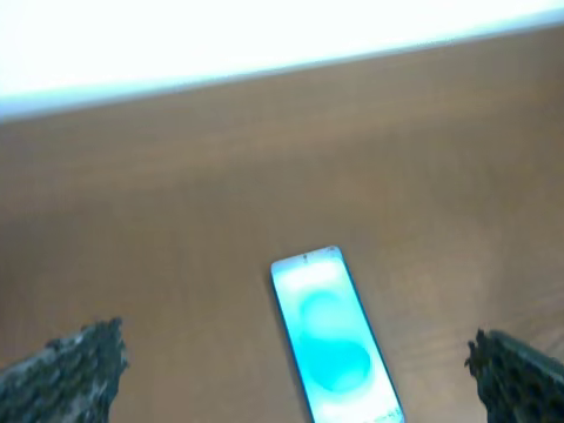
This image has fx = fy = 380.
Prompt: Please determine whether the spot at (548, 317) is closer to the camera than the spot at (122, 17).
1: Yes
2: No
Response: 1

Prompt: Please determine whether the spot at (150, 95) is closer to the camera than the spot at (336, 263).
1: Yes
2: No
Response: 2

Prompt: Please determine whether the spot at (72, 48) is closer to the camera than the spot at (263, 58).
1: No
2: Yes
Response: 2

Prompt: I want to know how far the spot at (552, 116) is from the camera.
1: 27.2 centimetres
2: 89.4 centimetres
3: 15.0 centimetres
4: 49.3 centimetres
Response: 4

